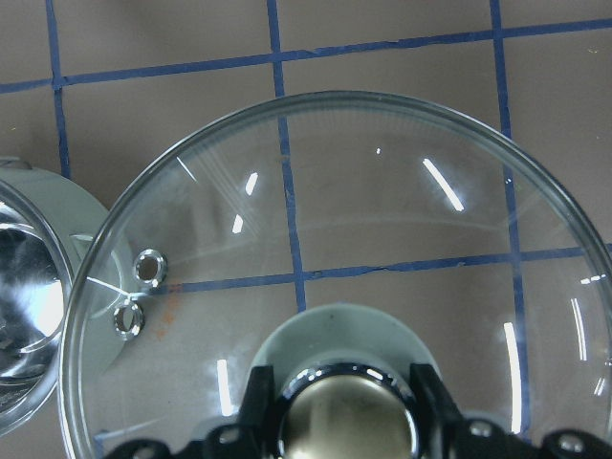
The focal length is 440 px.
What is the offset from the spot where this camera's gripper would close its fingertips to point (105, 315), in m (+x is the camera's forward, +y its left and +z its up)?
(0.044, 0.105, 0.018)

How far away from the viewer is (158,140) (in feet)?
1.584

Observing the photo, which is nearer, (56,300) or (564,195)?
(564,195)

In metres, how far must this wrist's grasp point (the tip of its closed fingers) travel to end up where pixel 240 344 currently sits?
0.315

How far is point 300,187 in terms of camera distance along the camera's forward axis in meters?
0.446

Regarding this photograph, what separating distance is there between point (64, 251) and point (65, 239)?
0.036 feet

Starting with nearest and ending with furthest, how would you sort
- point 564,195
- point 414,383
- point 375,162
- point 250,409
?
point 250,409 < point 414,383 < point 564,195 < point 375,162

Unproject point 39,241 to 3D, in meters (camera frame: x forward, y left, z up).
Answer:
(0.450, 0.272, -0.012)

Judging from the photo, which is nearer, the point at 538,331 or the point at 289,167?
the point at 289,167

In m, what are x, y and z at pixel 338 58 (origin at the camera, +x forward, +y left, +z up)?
(0.473, -0.032, 0.182)

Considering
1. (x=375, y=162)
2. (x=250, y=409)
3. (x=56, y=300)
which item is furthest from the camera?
(x=56, y=300)

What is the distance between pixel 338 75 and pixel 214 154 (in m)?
0.305

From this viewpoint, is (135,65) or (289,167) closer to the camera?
(289,167)

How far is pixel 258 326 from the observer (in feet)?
1.541

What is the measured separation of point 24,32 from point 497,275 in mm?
578

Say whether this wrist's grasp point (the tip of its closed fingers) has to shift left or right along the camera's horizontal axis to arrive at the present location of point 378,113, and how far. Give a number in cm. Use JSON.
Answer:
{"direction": "right", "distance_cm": 2.0}

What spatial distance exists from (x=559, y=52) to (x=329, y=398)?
484 mm

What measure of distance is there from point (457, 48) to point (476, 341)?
0.314 metres

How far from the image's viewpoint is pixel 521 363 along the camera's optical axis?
0.477 meters

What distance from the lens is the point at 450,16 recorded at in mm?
467

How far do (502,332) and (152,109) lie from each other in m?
0.449

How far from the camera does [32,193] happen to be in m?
0.366

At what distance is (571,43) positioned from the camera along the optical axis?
0.464m

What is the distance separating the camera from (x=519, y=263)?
47.4 centimetres

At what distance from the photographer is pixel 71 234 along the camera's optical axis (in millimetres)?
368

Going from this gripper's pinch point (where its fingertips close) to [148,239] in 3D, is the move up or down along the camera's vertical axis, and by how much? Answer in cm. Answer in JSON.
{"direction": "up", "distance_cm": 5.3}

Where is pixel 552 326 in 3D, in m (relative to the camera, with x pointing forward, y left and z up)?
(0.468, -0.257, -0.102)
